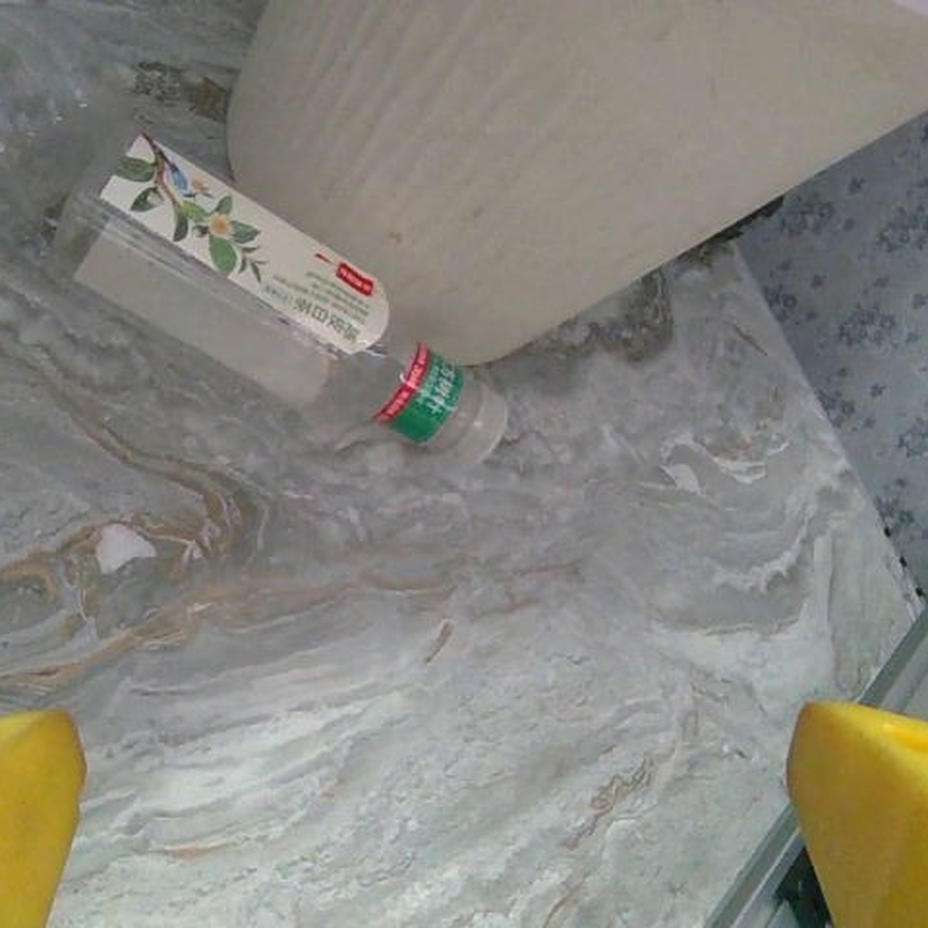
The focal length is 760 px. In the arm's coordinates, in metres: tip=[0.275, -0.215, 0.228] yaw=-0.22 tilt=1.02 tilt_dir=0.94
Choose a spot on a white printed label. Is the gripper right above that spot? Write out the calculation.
White printed label: pixel (161, 188)
Spot straight below the gripper: (87, 801)
Offset right in the image ≈ -0.024 m (measured parallel to the ground, though from here the point appears right of the landing spot)
Offset up in the image ≈ 0.206 m
Image right, in the arm's axes = (cos(yaw), sin(yaw)) = (cos(-0.22), sin(-0.22)) = (0.976, -0.218)
Image up, in the arm's axes = (-sin(yaw), cos(yaw)) = (0.218, 0.976)
Move = offset right · image right + offset up · image up = -0.024 · (0.976, -0.218) + 0.206 · (0.218, 0.976) = (0.021, 0.206) m
Target = tip + move = (0.275, -0.215) + (0.021, 0.206) = (0.296, -0.009) m
Distance to move = √(0.021² + 0.206²) = 0.207 m
Lined up (within 0.02 m)? 0.207 ≥ 0.02, so no
